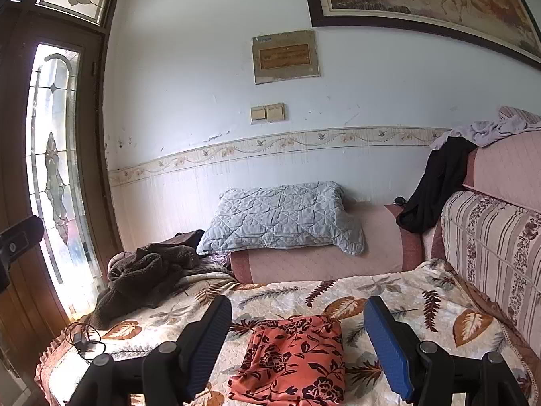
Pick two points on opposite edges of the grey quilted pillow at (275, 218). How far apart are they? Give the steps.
Physical size ≈ 59.6 cm
Edges: (213, 218), (357, 218)
Size in the image = 357 - 213 = 144 px
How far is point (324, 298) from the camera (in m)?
0.805
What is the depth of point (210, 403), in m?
0.406
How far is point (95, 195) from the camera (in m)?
1.083
